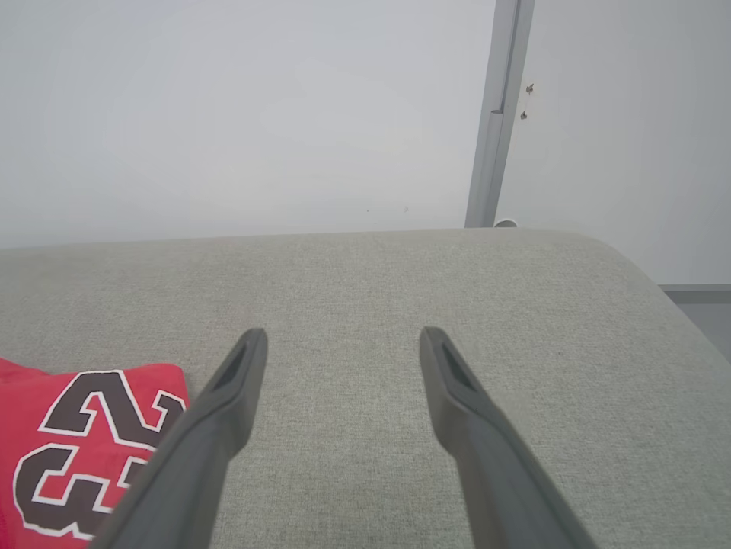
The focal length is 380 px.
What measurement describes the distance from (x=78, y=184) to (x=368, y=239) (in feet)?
1.728

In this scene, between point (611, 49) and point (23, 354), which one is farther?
point (611, 49)

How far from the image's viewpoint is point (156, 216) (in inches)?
25.32

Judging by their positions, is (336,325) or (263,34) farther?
(263,34)

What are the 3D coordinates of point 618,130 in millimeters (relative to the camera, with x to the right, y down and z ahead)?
(430, -246, 667)

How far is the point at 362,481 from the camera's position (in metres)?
0.231

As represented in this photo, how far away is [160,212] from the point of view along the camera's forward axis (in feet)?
2.096

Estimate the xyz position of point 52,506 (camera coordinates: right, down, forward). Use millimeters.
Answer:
(-165, 123, 181)

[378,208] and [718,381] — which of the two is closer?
[718,381]

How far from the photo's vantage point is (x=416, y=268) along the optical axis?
0.408 meters

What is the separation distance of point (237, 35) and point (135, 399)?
0.493 m

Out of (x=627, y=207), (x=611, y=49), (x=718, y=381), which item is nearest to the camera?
(x=718, y=381)

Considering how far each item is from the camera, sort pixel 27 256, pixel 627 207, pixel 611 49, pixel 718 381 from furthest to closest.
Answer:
pixel 627 207
pixel 611 49
pixel 27 256
pixel 718 381

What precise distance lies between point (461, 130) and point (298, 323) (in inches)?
16.91

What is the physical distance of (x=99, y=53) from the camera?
497 mm

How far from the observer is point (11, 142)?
0.558 meters

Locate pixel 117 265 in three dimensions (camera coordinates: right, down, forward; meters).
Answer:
(-0.291, -0.010, 0.421)

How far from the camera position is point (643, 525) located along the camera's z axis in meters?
0.215

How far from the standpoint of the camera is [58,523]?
0.582 feet

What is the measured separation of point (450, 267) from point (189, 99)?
0.455 meters

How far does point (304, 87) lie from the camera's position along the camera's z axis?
0.548 metres

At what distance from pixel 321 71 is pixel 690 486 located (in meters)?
0.578

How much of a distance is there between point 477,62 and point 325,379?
1.628 feet
